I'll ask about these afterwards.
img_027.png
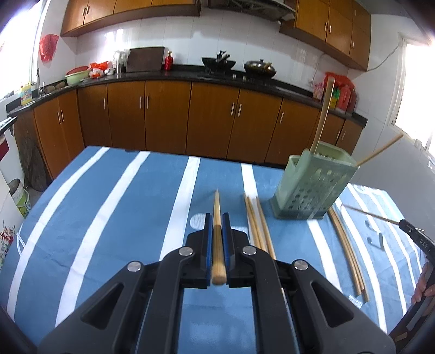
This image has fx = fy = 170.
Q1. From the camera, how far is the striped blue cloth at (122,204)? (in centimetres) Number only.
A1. 26.5

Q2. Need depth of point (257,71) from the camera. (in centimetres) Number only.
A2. 127.2

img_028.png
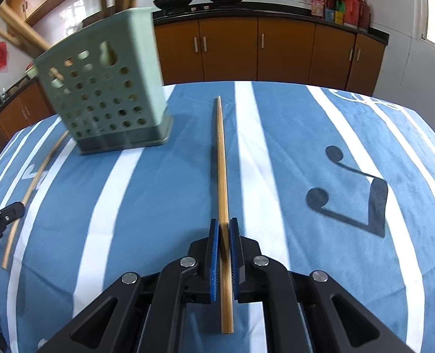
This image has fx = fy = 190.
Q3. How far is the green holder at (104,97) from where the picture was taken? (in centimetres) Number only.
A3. 15.2

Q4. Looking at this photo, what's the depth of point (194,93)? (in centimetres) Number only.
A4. 27.8

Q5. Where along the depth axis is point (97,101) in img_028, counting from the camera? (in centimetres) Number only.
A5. 15.4

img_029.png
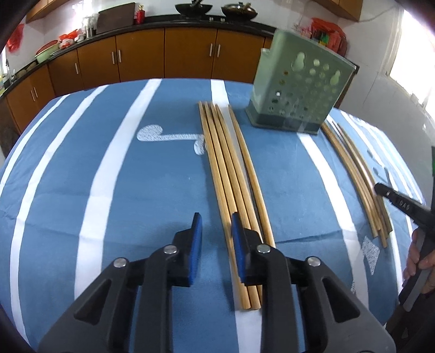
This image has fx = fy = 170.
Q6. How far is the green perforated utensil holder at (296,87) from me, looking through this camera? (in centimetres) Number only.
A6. 17.8

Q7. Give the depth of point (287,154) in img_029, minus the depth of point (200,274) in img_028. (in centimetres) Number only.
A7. 13.4

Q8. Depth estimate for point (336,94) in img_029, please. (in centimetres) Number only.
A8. 18.2

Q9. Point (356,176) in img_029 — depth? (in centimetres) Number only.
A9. 19.7

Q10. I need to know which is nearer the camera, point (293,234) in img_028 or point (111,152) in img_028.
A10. point (293,234) in img_028

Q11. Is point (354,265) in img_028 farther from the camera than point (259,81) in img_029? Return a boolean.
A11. False

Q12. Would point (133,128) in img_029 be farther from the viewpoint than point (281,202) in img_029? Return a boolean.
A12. True

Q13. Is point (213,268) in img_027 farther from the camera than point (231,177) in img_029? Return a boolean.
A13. False

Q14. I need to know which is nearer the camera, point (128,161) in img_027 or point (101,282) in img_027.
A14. point (101,282) in img_027

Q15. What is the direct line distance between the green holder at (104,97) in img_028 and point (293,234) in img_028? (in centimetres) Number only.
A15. 20.7

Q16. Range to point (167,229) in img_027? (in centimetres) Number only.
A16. 24.7

